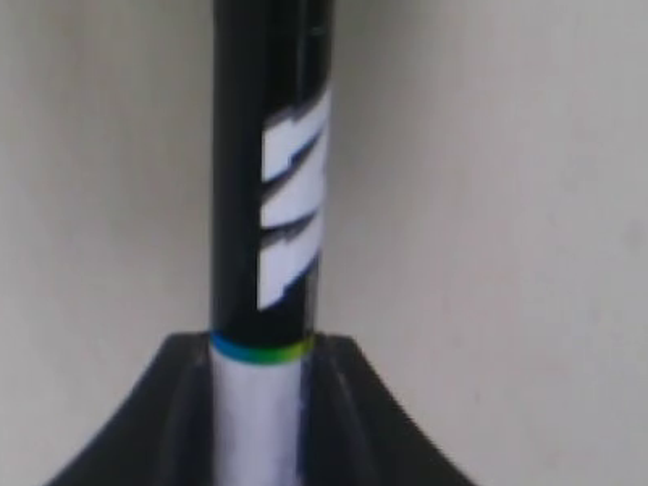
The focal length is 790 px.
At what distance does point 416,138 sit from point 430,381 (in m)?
0.052

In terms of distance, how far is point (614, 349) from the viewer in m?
0.157

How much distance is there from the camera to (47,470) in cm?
17.0

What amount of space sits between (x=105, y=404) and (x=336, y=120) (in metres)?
0.076

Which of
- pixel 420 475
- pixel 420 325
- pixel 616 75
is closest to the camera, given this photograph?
pixel 420 475

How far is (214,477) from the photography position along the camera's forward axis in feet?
0.365

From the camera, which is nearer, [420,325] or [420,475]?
[420,475]

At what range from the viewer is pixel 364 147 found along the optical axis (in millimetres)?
135

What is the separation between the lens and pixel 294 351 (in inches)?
4.00

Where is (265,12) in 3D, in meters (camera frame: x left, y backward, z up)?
(0.006, -0.084, 0.025)

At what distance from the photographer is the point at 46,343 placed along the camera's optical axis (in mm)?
153

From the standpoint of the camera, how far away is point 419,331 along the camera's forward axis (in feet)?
0.507

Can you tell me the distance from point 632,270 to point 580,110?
3.3 cm

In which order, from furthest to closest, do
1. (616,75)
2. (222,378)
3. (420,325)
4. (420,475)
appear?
(420,325), (616,75), (222,378), (420,475)

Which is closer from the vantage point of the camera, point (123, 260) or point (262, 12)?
point (262, 12)

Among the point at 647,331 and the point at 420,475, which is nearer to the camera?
the point at 420,475

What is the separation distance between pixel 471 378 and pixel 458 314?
0.050 feet

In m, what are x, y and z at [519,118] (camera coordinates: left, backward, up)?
(-0.032, -0.134, 0.021)

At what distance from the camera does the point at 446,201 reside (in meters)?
0.141

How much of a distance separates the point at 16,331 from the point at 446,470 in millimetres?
99

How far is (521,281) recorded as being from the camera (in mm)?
149

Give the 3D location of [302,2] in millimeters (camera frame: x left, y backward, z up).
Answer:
(2, -84, 26)
